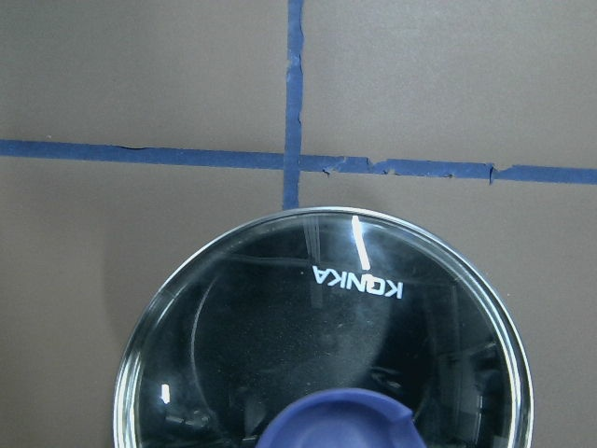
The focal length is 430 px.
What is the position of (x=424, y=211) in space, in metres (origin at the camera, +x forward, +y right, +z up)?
(0.272, 0.079, 0.009)

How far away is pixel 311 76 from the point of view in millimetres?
267

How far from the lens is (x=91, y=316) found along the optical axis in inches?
10.40

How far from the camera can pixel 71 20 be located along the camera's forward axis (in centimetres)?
26.0

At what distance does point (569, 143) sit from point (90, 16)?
0.307 meters

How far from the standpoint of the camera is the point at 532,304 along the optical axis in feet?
0.908

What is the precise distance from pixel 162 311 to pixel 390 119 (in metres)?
0.176

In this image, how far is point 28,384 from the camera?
26.3cm

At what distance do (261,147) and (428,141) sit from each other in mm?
104

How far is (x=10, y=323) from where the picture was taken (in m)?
0.262

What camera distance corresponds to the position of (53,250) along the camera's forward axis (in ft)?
0.861

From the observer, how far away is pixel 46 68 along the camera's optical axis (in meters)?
0.260

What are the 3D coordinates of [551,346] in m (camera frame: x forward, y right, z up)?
(0.278, 0.162, -0.077)

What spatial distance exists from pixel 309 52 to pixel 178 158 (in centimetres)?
10.3

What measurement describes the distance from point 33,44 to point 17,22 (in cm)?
1.6

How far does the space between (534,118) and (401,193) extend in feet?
0.319

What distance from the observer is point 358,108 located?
0.881 feet

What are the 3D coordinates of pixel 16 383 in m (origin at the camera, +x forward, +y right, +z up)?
(0.263, -0.172, -0.095)
